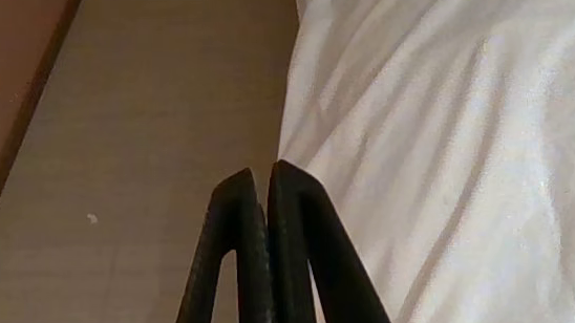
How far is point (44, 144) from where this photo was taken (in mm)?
1372

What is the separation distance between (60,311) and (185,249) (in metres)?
0.23

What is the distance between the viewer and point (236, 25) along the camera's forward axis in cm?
167.9

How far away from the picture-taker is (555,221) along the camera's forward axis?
447mm

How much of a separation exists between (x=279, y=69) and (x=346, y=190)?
1.01 m

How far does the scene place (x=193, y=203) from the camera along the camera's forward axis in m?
1.22

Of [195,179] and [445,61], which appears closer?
[445,61]

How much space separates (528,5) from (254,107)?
0.94 metres

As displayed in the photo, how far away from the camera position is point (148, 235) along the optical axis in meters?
1.16

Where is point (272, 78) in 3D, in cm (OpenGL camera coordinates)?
(-3.8, 17.7, -150.4)

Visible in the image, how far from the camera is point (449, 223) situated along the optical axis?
1.555ft

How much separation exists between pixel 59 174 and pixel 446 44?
950 millimetres

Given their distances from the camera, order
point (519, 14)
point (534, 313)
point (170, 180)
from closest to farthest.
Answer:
point (534, 313)
point (519, 14)
point (170, 180)

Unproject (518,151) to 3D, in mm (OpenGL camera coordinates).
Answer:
(150, 5, -472)

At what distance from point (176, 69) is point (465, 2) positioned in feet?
3.48

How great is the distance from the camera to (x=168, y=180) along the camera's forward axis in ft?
4.15

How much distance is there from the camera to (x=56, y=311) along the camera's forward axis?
104.2 cm

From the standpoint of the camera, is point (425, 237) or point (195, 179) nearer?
point (425, 237)

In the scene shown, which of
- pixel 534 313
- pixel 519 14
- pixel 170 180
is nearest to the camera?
pixel 534 313

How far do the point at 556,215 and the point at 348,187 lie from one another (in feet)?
0.50

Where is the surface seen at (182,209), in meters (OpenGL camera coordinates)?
(-0.191, -0.087, -1.210)

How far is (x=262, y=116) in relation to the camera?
55.28 inches

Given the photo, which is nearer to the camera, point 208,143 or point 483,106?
point 483,106
